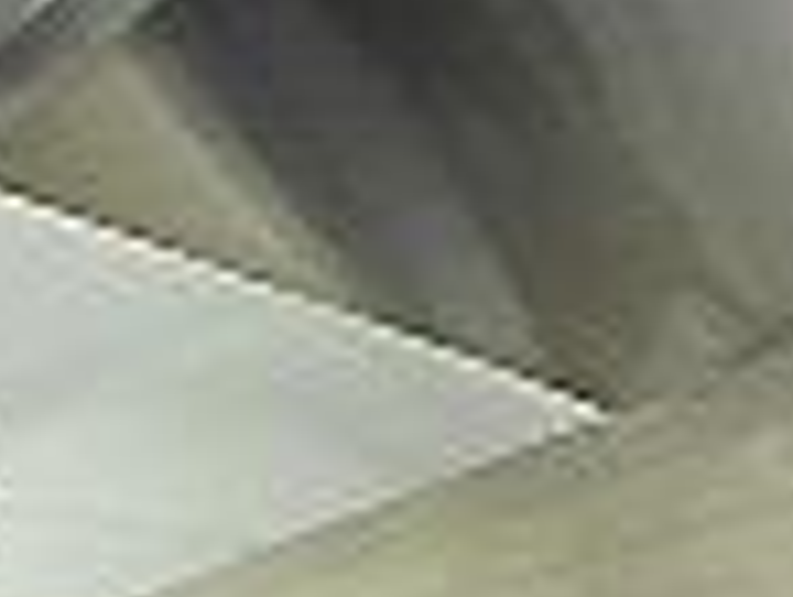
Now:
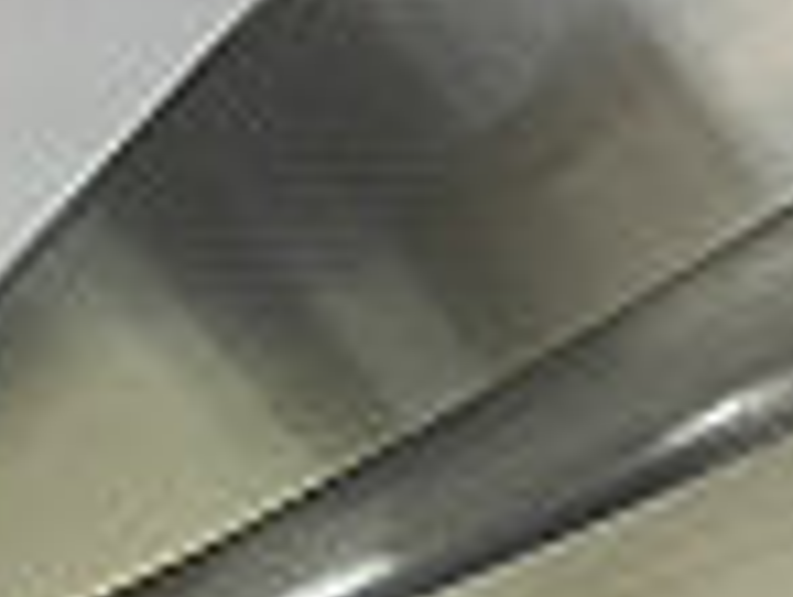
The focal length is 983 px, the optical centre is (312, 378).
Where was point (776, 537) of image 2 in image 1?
[787, 493]
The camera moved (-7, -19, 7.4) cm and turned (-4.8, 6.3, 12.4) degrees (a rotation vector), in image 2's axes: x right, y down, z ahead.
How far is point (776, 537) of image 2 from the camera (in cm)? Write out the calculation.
In image 1: (787, 493)
Lens distortion: small
Corrected for the turn = (787, 493) rotated by (4.8, -6.3, -12.4) degrees = (664, 319)
Parallax in y = 319 - 537 = -218 px
Pixels from centre = 319 - 378 = -59 px
Depth = (focal length * move down - pixels from centre * move ahead) / parallax = (983 * (-19) - (-59) * 7.4) / (-218) = (-18677 - (-436.6)) / (-218) = -18240.4 / (-218) = 83.7 cm
